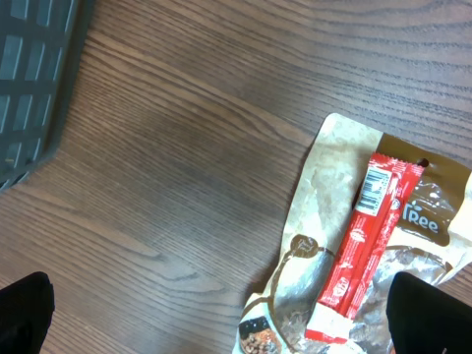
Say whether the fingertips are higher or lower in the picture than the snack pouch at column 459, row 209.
lower
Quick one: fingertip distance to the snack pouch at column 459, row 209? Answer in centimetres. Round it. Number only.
23
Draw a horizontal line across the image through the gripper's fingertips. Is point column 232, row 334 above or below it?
below
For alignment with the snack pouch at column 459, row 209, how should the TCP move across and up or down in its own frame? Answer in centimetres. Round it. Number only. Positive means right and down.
18, 5
